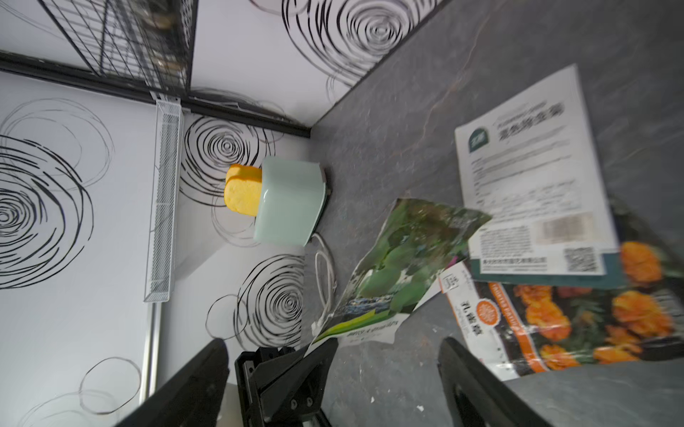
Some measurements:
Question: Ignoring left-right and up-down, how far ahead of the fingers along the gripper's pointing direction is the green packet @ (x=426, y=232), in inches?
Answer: About 3.7 inches

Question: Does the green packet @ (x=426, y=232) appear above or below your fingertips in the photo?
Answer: Above

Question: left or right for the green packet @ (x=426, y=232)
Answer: Right

